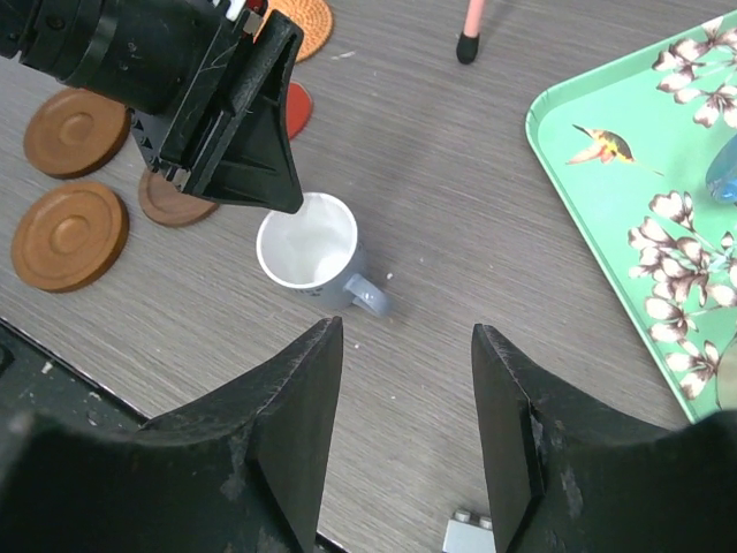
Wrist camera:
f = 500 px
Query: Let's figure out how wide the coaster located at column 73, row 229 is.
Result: around 11.0 cm
